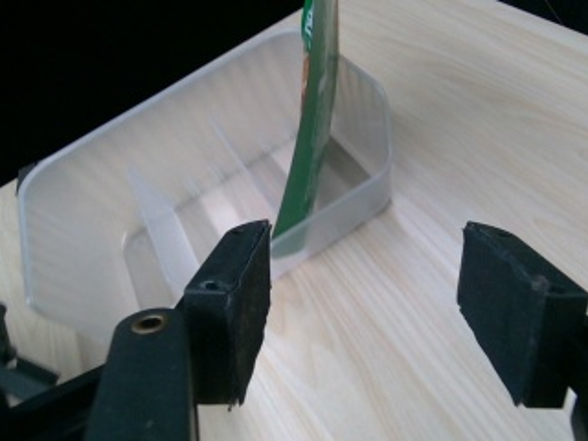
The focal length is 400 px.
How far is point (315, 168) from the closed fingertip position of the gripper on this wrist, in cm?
12.9

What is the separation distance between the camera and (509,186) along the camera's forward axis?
0.917 ft

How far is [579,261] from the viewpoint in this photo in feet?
0.772

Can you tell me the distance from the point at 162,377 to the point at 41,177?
29.4cm

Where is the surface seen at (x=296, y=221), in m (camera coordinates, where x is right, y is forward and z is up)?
(0.002, 0.248, -0.001)

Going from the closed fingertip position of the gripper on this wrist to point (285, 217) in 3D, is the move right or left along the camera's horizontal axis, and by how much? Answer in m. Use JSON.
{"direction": "left", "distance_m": 0.023}

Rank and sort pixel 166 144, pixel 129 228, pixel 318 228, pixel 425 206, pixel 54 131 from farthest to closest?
pixel 54 131 → pixel 129 228 → pixel 166 144 → pixel 425 206 → pixel 318 228

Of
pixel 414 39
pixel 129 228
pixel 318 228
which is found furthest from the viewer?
pixel 414 39

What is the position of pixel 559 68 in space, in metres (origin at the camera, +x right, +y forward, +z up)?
(0.230, 0.326, 0.132)

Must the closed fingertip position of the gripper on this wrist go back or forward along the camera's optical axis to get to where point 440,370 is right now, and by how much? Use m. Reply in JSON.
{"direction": "forward", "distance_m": 0.117}

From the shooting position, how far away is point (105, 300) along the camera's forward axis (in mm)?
294

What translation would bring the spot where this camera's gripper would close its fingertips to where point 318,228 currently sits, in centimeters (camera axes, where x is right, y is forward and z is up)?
(-0.1, 15.7, 0.1)

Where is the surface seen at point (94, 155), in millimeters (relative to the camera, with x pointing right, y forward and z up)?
(-148, 310, 49)

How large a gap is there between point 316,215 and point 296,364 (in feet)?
0.317

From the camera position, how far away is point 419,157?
32.0 cm

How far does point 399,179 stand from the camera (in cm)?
31.3

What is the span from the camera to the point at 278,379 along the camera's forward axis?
25.6cm

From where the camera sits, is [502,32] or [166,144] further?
[502,32]

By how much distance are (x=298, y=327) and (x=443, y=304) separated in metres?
0.097

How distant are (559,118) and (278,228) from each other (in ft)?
0.792

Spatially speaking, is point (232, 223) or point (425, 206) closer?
point (425, 206)

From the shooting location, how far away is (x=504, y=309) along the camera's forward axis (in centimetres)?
7.8

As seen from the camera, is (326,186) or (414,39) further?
(414,39)

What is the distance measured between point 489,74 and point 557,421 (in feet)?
0.931

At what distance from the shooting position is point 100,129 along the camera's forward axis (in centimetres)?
30.4

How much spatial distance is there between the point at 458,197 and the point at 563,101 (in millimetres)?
126

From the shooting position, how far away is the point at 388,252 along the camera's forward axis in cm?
28.0
